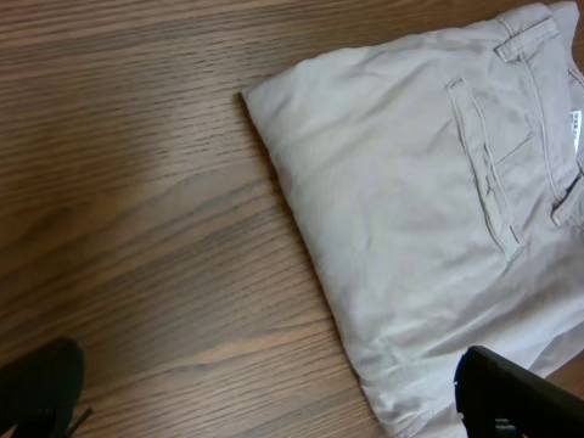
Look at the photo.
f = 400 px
Query: how far ahead of the gripper tips is the cloth at <478, 223> along its axis
(in mm) Return JSON.
Result: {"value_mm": 222}
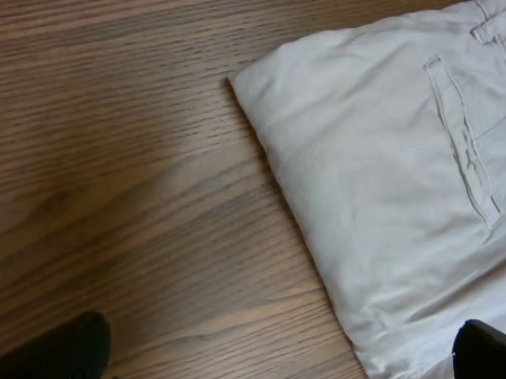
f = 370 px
Query: how far ahead of the gripper tips is the cloth at <416, 111> along its axis
(in mm) Return JSON.
Result: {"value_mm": 217}
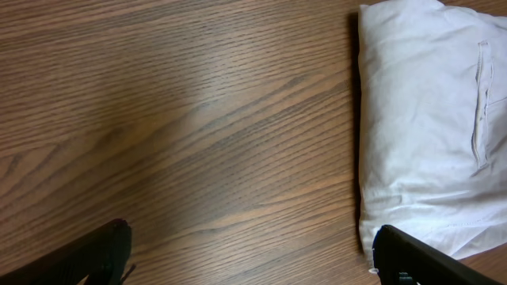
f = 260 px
Query: how far ahead of the gripper tips is the cloth at <433, 44> along its axis
(in mm) Return JSON.
Result: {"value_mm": 221}
